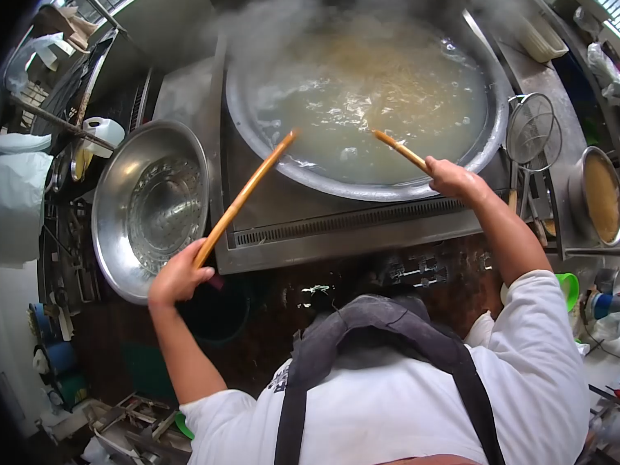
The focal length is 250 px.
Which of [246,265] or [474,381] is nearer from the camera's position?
[474,381]

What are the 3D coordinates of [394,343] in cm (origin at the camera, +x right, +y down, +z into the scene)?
(10.2, 14.1, 28.2)

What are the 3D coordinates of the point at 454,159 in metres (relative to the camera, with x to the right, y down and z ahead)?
(0.406, -0.214, 0.614)

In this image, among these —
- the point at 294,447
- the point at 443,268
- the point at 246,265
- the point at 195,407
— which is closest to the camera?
the point at 294,447

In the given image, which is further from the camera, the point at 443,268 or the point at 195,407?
the point at 443,268

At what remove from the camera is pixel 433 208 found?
67.9 centimetres

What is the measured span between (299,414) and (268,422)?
0.116 ft

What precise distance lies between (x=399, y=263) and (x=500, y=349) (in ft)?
4.03

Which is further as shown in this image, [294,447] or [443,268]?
[443,268]

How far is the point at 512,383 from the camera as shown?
14.7 centimetres

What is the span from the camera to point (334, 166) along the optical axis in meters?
0.65

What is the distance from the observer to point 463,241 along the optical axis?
1389 mm

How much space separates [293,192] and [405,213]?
14.86 inches

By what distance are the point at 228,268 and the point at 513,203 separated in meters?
0.91

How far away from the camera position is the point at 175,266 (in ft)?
1.26

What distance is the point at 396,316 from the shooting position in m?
0.36

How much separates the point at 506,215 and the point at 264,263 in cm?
63.1

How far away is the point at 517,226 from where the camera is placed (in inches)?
12.27

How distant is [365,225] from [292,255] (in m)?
0.23

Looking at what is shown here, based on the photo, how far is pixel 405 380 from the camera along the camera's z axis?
0.696 feet

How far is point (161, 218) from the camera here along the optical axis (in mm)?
877

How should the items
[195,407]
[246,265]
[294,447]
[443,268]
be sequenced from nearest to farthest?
[294,447] < [195,407] < [246,265] < [443,268]

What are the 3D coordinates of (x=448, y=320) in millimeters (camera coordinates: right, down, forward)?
(890, 589, 1403)
